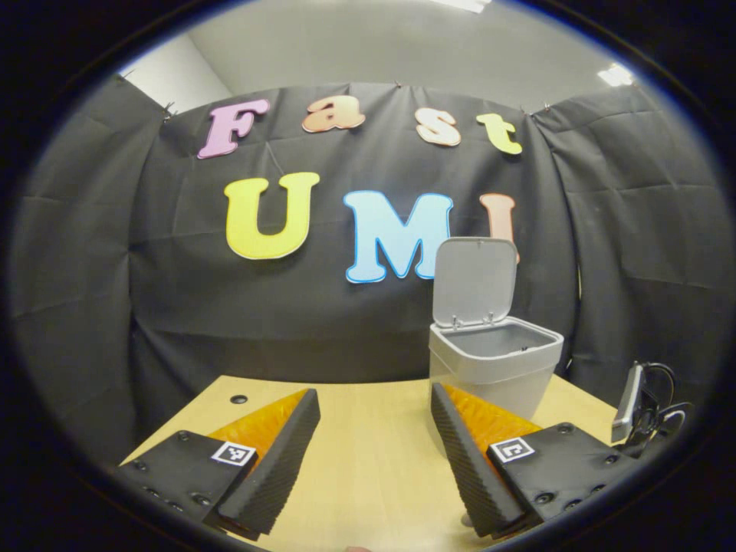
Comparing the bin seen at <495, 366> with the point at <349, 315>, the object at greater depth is the point at <349, 315>.
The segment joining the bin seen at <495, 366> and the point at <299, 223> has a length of 73.4 cm.
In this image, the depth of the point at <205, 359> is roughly 79.2 cm.
